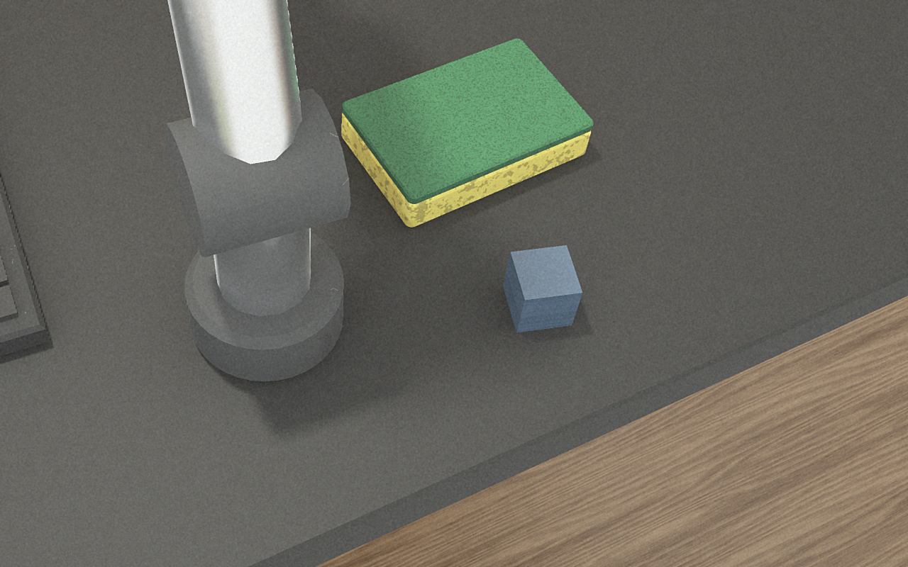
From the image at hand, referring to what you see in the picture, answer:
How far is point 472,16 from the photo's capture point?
2.184 ft

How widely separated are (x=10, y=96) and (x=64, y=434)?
0.21 m

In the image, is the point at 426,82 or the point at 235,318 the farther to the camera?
the point at 426,82

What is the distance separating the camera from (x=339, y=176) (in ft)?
1.41

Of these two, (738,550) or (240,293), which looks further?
(738,550)

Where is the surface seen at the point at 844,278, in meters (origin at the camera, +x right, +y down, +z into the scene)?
(0.200, -0.003, 0.579)

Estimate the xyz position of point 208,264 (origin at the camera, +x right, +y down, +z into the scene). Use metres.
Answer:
(-0.109, -0.008, 0.504)

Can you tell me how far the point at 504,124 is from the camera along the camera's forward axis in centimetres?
58.3

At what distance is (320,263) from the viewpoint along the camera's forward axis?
0.51 metres

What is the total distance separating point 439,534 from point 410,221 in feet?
3.23

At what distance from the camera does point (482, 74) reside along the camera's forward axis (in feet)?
1.98

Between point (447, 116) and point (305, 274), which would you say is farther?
point (447, 116)

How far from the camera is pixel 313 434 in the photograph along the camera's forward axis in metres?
0.50

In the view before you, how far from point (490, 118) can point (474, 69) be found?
0.04 m

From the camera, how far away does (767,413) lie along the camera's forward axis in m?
1.64

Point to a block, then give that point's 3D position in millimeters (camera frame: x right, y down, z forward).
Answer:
(542, 288), at (41, 2, 522)

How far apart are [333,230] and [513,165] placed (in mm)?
98

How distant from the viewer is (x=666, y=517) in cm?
152.6
